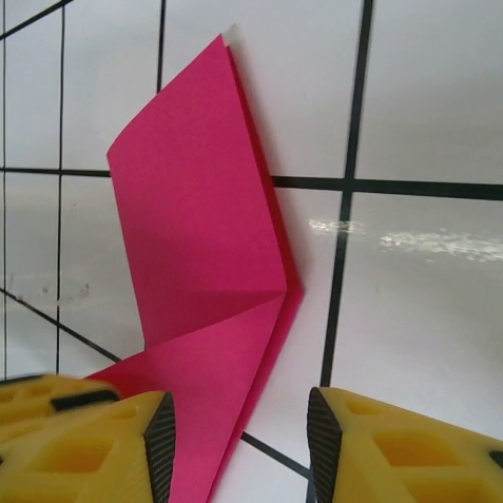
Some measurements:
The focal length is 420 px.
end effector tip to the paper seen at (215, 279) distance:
8cm
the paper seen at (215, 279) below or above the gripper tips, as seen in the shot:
above
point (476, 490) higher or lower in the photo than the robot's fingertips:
lower
